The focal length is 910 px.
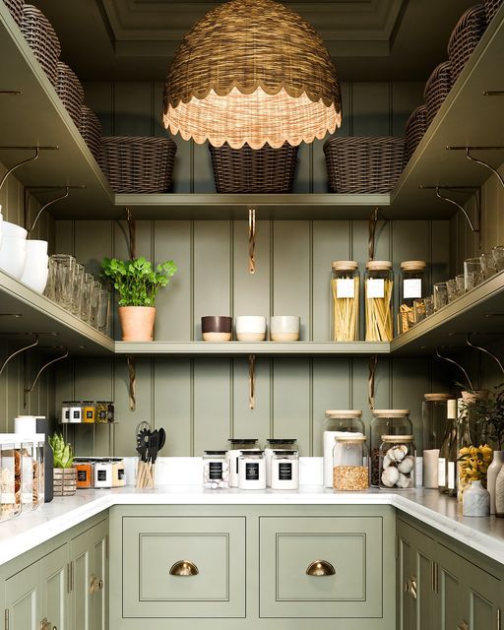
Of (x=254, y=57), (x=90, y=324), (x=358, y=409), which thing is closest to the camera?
(x=254, y=57)

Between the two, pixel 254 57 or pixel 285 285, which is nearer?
pixel 254 57

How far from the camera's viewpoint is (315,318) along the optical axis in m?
4.11

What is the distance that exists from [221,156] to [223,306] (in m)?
0.69

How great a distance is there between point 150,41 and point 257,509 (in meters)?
1.97

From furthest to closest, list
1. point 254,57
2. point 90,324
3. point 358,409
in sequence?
point 358,409 > point 90,324 > point 254,57

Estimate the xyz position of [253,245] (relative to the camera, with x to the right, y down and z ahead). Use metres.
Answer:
(0.01, -0.31, 4.08)

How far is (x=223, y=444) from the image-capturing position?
13.4ft

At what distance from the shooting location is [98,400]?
410 centimetres

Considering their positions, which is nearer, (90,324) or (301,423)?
(90,324)

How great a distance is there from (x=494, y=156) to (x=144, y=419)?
1.90 m

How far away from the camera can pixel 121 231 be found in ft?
13.7

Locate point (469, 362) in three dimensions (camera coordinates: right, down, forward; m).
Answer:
(0.90, 0.20, 3.79)

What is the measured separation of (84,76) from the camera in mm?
4121

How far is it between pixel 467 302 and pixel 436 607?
0.90m

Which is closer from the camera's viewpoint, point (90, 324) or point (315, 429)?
point (90, 324)

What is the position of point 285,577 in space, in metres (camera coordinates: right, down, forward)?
(0.13, 0.99, 3.45)

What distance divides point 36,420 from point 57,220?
4.39ft

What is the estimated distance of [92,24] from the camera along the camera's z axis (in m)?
3.61

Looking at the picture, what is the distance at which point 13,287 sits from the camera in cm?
227

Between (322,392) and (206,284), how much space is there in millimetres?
711

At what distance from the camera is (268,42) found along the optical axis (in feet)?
7.96

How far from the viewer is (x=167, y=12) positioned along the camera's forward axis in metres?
3.68
